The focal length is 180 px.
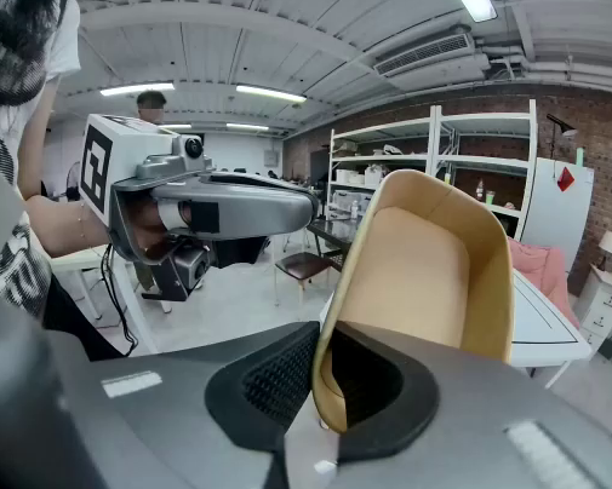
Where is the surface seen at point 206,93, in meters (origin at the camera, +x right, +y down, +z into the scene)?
(-2.263, -3.189, 3.027)

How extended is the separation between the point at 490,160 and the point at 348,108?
128.04 inches

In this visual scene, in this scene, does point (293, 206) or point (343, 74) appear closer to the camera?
point (293, 206)

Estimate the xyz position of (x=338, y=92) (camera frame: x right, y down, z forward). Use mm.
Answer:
(602, -3118, 2996)

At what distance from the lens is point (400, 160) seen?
2.059 m

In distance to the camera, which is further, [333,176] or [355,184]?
[333,176]

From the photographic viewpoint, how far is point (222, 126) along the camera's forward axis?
4744 mm

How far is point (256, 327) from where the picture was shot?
156.0 cm

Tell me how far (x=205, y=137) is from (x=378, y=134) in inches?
208.86

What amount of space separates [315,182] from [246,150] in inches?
115.03

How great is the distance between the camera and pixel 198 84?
2.509 metres

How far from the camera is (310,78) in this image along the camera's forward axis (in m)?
2.529

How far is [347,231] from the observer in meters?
1.535

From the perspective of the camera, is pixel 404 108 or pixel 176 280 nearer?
pixel 176 280

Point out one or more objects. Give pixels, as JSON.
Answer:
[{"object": "container", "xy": [432, 259]}]

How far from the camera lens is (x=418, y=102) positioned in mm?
2019

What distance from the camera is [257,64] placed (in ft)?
6.975

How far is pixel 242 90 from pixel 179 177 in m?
3.354
